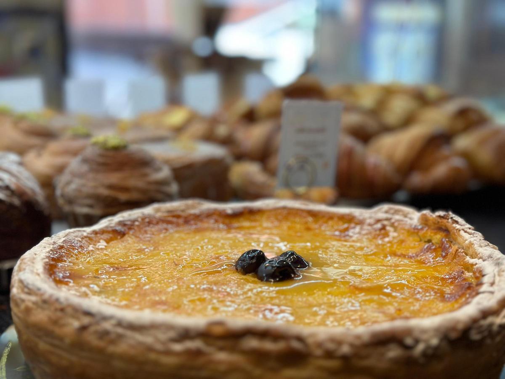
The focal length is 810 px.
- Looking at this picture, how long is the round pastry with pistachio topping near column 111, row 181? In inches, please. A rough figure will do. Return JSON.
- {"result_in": 3}
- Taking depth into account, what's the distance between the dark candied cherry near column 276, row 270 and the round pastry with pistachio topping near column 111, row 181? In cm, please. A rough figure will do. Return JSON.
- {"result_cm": 19}
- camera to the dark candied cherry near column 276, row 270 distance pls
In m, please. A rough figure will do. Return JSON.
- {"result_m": 0.42}
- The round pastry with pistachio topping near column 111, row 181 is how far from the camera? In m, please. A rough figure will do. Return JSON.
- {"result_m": 0.57}
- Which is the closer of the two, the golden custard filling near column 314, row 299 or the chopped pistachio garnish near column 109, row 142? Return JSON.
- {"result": "golden custard filling"}
